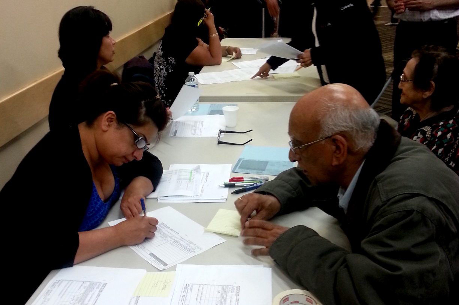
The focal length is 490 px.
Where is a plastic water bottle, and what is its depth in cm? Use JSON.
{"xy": [195, 84], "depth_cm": 240.5}
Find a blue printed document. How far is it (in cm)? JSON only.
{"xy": [263, 161], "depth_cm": 171.1}
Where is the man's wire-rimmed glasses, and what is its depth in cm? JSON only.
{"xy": [305, 145], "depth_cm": 129.7}
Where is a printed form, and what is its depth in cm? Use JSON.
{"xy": [173, 239], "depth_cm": 136.4}
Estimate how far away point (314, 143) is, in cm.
127.7
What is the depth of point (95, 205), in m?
1.444
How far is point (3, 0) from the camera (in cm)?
202.8
